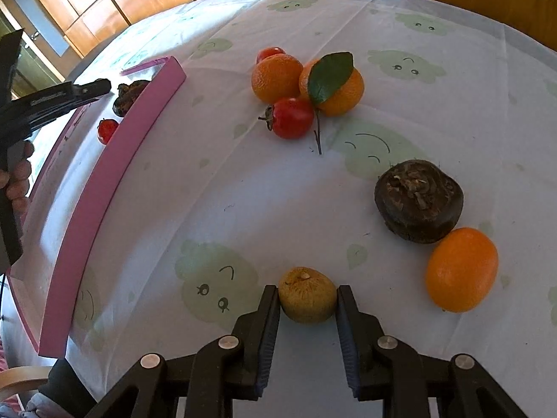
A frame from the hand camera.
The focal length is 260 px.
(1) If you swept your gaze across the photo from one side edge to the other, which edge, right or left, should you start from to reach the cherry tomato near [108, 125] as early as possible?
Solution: left
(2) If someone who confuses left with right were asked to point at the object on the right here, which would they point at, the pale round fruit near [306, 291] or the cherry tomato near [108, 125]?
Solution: the cherry tomato
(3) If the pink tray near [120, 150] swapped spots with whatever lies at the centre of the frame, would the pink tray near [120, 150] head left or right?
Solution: right
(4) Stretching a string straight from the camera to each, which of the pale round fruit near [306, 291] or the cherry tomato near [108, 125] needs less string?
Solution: the pale round fruit
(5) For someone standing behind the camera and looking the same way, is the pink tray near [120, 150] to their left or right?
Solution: left
